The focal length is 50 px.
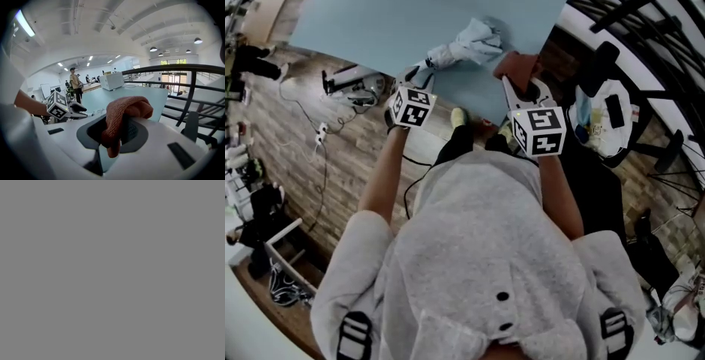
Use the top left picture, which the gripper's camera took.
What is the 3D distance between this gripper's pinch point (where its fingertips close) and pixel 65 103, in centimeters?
19.7

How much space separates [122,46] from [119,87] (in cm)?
373.7

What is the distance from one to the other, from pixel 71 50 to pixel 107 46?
74.38 inches

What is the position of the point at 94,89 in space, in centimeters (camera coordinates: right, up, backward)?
(-61.0, -3.6, -159.7)

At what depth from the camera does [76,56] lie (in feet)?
6.353

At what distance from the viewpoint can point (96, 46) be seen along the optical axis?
7.576 ft

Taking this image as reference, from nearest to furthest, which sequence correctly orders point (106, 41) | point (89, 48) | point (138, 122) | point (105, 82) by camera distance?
1. point (138, 122)
2. point (105, 82)
3. point (89, 48)
4. point (106, 41)

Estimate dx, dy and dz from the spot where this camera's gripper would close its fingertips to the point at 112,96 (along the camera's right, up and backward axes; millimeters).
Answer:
(-8, -45, -518)

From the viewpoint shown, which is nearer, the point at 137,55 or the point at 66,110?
the point at 66,110

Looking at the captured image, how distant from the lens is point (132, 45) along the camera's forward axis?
3.613 m

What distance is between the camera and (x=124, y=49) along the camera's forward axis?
328.1 cm

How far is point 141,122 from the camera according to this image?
62 millimetres

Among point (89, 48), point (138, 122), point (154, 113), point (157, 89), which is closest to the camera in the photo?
point (138, 122)

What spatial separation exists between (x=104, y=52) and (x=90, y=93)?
2.731 meters

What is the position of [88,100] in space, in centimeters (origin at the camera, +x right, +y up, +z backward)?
(-32.2, -16.0, -63.3)

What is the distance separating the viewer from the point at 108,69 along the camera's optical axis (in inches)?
221.81

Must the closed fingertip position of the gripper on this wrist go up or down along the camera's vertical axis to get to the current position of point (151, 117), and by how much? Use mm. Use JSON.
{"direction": "down", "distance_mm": 108}

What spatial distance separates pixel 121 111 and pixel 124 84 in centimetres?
96.5

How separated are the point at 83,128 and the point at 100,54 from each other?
3.192 meters

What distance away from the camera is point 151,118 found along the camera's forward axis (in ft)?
0.747

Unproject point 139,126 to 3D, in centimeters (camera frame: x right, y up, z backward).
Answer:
(3.4, -5.0, -5.6)

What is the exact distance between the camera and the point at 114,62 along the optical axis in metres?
5.573

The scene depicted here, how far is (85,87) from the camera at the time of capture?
177.0 centimetres

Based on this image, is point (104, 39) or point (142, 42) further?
point (142, 42)

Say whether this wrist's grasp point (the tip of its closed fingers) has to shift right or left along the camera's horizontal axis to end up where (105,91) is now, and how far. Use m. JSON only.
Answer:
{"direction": "left", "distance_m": 0.117}

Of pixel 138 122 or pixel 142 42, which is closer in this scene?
pixel 138 122

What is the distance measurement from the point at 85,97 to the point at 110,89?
1.326 feet
